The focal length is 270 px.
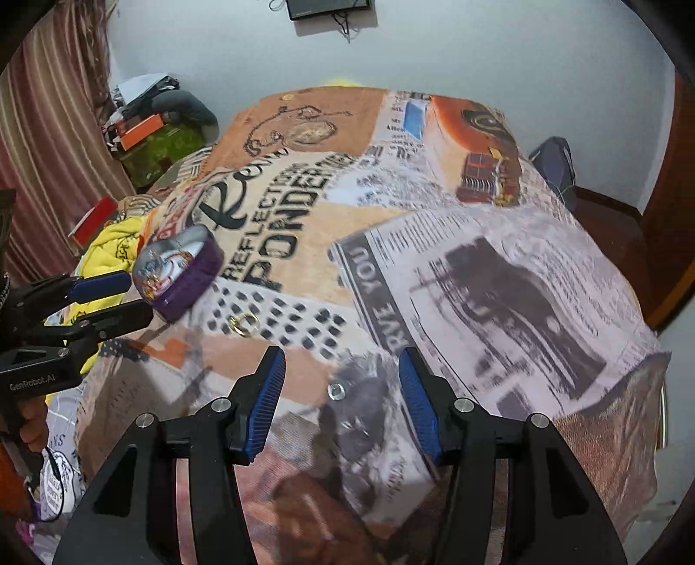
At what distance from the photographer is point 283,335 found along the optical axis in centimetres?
20.7

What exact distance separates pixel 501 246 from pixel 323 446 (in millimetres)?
225

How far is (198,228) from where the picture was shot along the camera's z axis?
252 millimetres

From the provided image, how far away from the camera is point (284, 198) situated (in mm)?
285

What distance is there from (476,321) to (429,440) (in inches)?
5.07

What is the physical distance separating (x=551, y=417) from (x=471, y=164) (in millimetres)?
461

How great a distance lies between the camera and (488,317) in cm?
17.0

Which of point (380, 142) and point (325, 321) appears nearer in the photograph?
point (325, 321)

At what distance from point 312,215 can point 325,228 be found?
0.023m

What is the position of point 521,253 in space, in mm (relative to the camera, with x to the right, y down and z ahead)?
(165, -31, 201)

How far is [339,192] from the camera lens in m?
0.281

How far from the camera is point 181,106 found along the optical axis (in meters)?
1.142

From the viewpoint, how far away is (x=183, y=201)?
0.360 m

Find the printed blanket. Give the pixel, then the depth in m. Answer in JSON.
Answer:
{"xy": [478, 270], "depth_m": 0.210}

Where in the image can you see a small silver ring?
(335, 391)

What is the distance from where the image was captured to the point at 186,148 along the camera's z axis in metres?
1.371

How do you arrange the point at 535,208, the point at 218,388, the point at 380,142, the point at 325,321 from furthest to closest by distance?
the point at 380,142, the point at 535,208, the point at 325,321, the point at 218,388

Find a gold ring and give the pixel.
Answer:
(243, 324)

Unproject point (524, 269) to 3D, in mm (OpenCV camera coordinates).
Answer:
(153, -15, 183)

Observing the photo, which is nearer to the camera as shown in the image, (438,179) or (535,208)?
(535,208)
